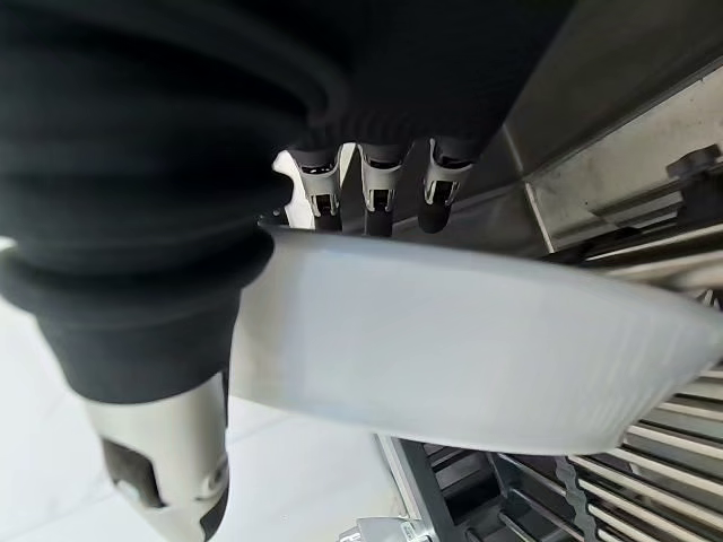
Input: At what distance from the camera does pixel x=625, y=260 appear?
(A) 26.9 centimetres
(B) 53.7 centimetres
(C) 13.5 centimetres
(D) 6.8 centimetres
Output: (C)
Input: At what distance from the camera does pixel x=353, y=337 appear?
(A) 4.7 centimetres
(B) 9.7 centimetres
(C) 1.1 centimetres
(D) 2.3 centimetres
Output: (B)
Input: Could you check if pixel x=677, y=267 is closer to the camera than 24 centimetres?
(A) No
(B) Yes
Output: (B)
Input: How far is pixel x=682, y=375 from me, looking through this camera?
(A) 10.9 centimetres
(B) 36.5 centimetres
(C) 16.3 centimetres
(D) 24.4 centimetres
Output: (A)
Input: Is pixel x=590, y=281 nearer the camera than pixel x=137, y=482, or is it the reverse?
(A) pixel x=137, y=482
(B) pixel x=590, y=281
Output: (A)
Input: What's the depth of pixel x=339, y=265 in this frame?
(A) 9.1 centimetres
(B) 18.4 centimetres
(C) 37.4 centimetres
Output: (A)
Input: Roughly how far is pixel x=682, y=375 from pixel x=677, y=267 in the actual scene?
(A) 3.6 centimetres
(B) 22.7 centimetres
(C) 12.3 centimetres
(D) 6.7 centimetres
Output: (A)
Input: What's the 3D distance pixel x=590, y=281 to pixel x=625, y=260?
(A) 12.2 centimetres
(B) 5.6 centimetres
Output: (B)
